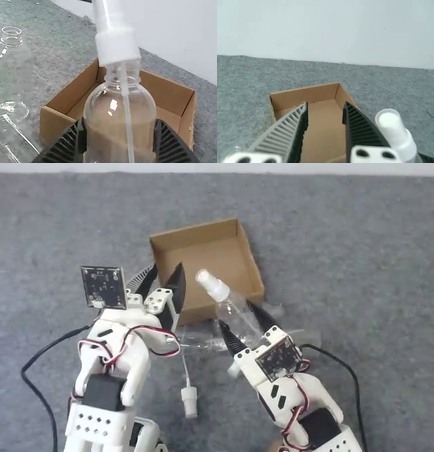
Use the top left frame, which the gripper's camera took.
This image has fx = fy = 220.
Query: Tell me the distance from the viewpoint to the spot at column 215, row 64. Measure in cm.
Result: The spot at column 215, row 64 sits about 48.1 cm away.
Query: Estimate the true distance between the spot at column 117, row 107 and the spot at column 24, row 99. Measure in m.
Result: Best guess: 0.231 m.
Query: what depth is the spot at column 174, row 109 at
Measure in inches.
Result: Around 13.9 in.
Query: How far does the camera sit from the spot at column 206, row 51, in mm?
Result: Around 482 mm.
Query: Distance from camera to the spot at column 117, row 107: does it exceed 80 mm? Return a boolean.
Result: true
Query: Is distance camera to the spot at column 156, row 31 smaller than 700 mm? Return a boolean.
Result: true
